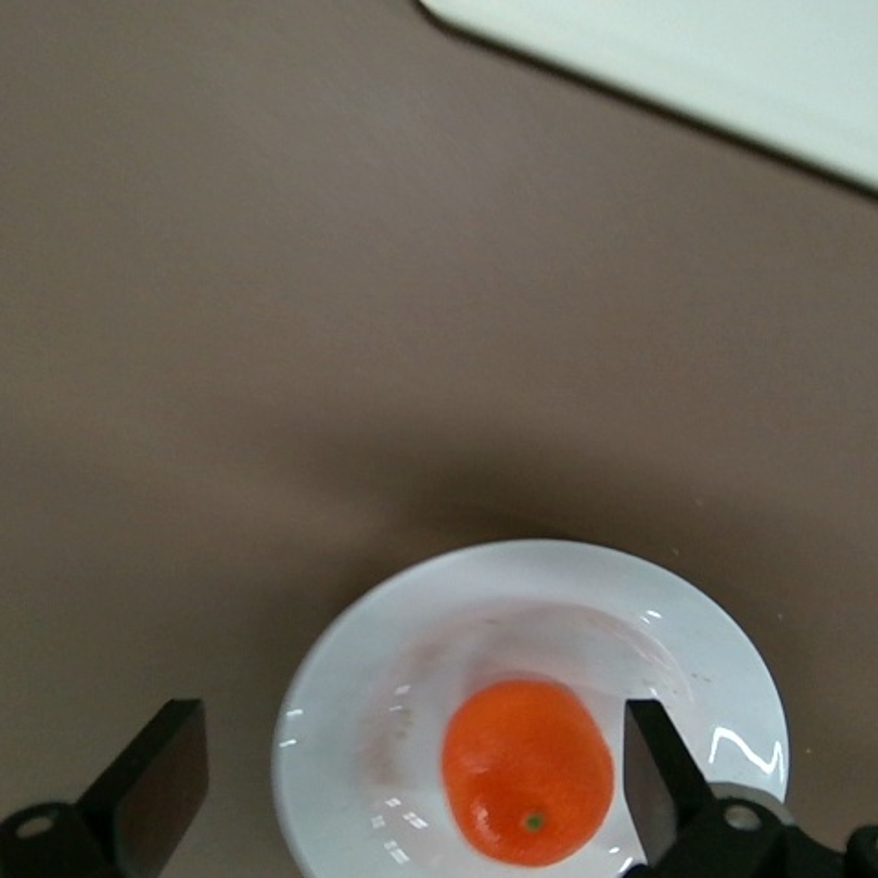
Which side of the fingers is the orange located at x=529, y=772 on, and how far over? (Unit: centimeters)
right by 3.7cm
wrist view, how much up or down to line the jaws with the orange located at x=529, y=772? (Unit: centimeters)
down by 7.9cm
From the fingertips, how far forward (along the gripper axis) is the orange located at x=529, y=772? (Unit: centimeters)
11.2cm
